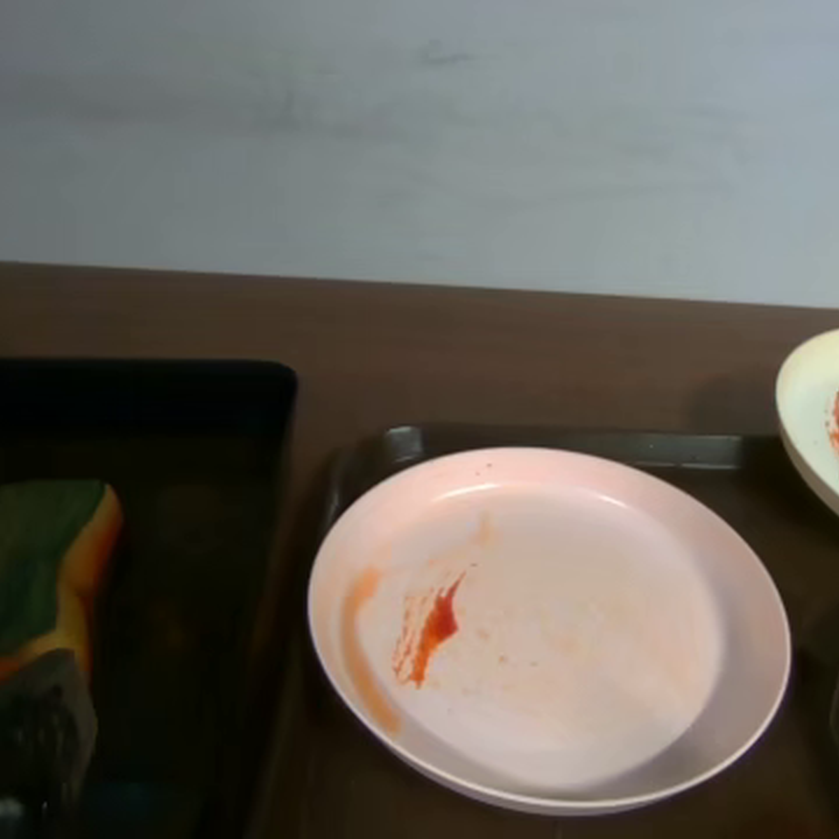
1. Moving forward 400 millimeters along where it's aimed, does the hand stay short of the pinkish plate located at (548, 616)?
No
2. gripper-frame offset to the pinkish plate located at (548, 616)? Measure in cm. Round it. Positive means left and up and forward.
(-3, -14, 17)
